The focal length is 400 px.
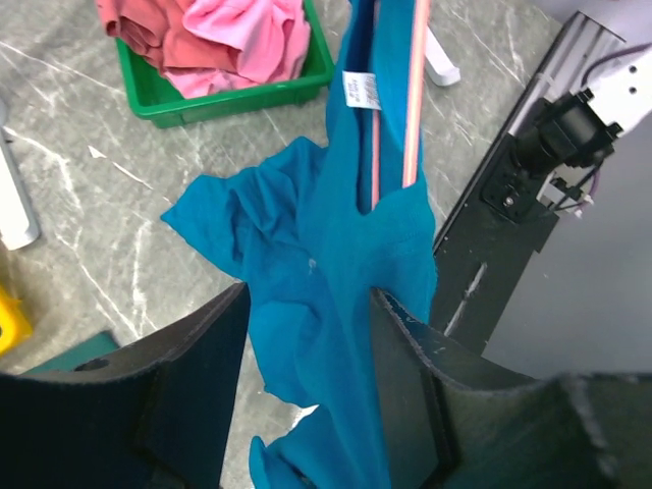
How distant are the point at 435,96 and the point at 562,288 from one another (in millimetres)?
324

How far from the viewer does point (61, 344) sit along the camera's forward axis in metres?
0.444

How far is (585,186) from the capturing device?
1.886 feet

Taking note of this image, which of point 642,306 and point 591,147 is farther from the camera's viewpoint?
point 642,306

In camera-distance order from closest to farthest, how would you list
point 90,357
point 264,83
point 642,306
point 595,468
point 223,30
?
point 595,468 → point 90,357 → point 223,30 → point 264,83 → point 642,306

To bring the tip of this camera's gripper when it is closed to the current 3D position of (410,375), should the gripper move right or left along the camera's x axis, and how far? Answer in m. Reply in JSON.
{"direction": "right", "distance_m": 0.023}

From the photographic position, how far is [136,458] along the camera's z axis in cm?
6.5

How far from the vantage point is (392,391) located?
9.5cm

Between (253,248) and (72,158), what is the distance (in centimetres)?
25.5

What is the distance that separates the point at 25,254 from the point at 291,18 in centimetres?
42.8

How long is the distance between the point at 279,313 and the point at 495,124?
1.367ft

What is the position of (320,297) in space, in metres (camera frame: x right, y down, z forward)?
(-0.005, 0.057, 0.449)

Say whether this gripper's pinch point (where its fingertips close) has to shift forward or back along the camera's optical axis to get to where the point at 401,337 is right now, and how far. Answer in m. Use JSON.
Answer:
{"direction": "back", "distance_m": 0.055}

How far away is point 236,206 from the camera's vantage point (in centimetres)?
46.0

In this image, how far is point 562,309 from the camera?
1.746 ft

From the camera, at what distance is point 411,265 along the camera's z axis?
0.142 m

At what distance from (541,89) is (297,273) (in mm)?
478

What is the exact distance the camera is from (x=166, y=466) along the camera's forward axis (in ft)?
0.242

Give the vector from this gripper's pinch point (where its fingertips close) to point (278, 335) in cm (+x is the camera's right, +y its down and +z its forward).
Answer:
(-4.6, 8.2, 29.8)

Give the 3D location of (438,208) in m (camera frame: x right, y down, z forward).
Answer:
(0.155, -0.053, 0.542)

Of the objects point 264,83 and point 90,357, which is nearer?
point 90,357

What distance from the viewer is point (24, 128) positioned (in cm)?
48.8

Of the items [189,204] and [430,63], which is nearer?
[189,204]

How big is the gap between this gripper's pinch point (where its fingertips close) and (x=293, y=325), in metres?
0.307

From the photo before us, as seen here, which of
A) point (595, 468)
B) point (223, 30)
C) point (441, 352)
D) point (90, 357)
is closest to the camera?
point (595, 468)

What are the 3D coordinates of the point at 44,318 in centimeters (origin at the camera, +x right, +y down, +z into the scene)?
(-31.8, 8.1, 44.7)

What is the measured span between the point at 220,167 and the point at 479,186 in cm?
35.2
